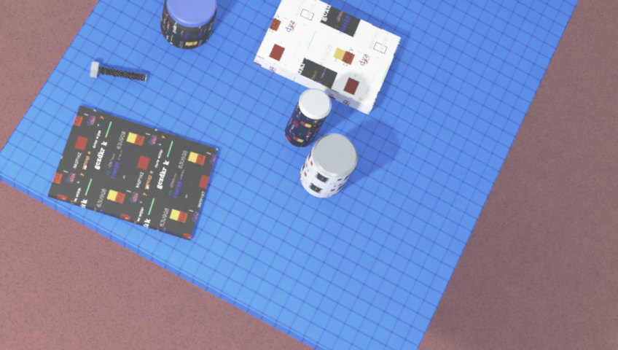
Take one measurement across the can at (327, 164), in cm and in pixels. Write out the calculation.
True span ~ 7.0 cm
Edge pixels: (309, 154), (348, 176)
Span in the image = sqrt((348 - 309)**2 + (176 - 154)**2) = 45 px
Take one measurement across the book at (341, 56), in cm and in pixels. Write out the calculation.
True span ~ 21.4 cm
Edge pixels: (271, 24), (385, 76)
Span in the image = sqrt((385 - 271)**2 + (76 - 24)**2) = 125 px
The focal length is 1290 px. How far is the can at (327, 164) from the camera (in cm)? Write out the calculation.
Distance from the camera = focal length * true span / span in the image = 1290 * 7.0 / 45 = 200.7 cm
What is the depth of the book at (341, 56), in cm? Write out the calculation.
Distance from the camera = focal length * true span / span in the image = 1290 * 21.4 / 125 = 220.8 cm
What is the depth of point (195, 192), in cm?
207.9
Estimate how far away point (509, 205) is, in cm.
294.6
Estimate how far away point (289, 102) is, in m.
2.182
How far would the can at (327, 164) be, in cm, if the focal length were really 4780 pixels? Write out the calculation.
Distance from the camera = focal length * true span / span in the image = 4780 * 7.0 / 45 = 743.6 cm
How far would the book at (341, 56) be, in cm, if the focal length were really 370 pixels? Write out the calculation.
Distance from the camera = focal length * true span / span in the image = 370 * 21.4 / 125 = 63.3 cm
